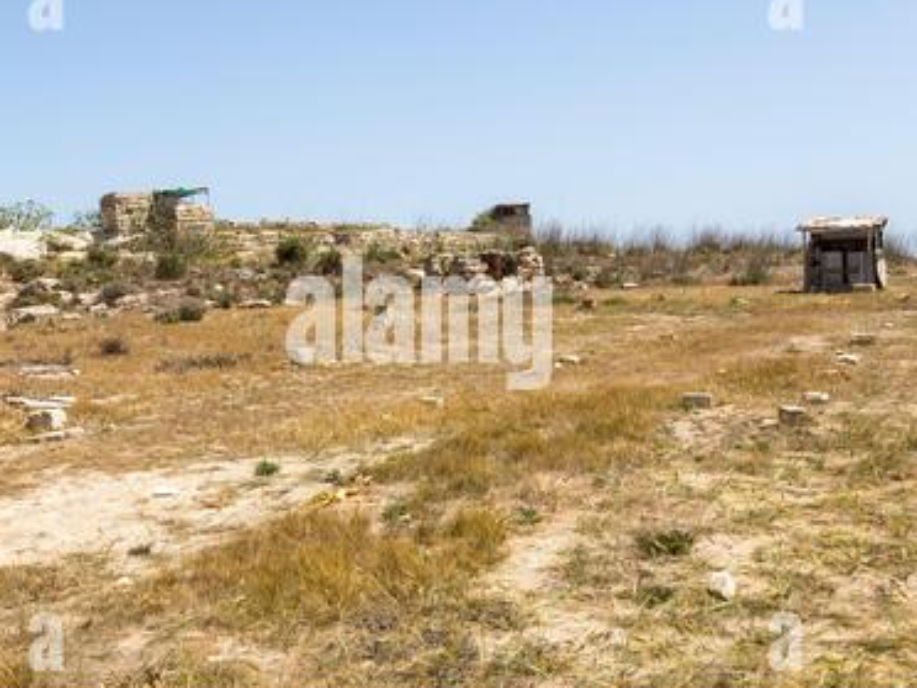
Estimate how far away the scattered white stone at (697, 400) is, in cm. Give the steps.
Edge pixels: (681, 400), (713, 400)
True span ≈ 25.5 cm
Span in the image = 713 − 681 = 32 px
Focal length ≈ 950 px
Depth = focal length × true span ÷ span in the image = 950 × 25.5 ÷ 32 = 757.0 cm
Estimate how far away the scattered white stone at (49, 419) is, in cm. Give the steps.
Edge pixels: (25, 421), (68, 418)
True span ≈ 39.1 cm
Span in the image = √((68 − 25)² + (421 − 418)²) = 43 px
Depth = focal length × true span ÷ span in the image = 950 × 39.1 ÷ 43 = 863.8 cm
